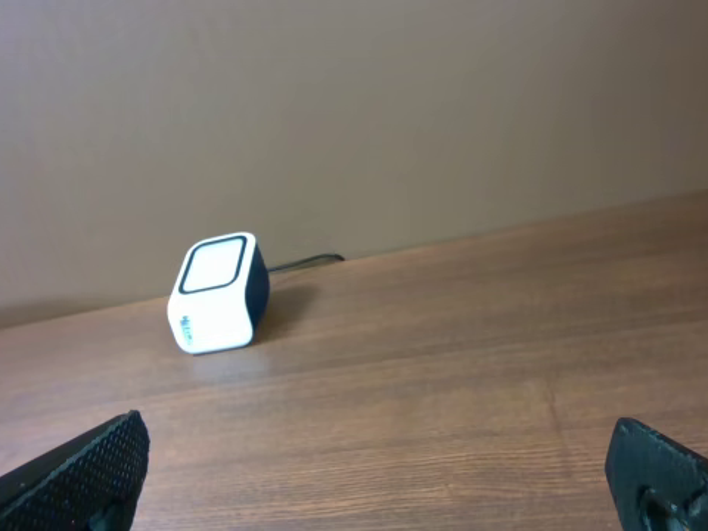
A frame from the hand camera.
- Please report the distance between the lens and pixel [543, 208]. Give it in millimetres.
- 597 millimetres
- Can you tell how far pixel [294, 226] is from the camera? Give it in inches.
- 25.4 inches
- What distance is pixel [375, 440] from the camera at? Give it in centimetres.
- 34.9 centimetres
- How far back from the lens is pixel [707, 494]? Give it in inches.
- 2.5 inches
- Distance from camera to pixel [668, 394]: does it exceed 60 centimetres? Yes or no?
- No
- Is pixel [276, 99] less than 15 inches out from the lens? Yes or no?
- No
